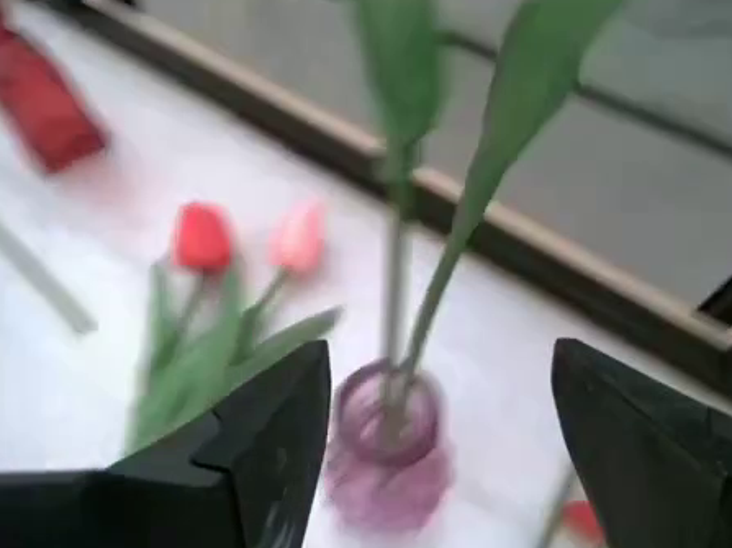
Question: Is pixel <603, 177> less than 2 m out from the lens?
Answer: Yes.

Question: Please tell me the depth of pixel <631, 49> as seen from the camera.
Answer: 1.83 m.

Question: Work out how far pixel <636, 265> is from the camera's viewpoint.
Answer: 1.33 m.

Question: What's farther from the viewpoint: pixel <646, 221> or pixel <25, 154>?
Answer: Pixel <646, 221>.

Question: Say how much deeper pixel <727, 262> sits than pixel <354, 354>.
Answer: 1.02 m.

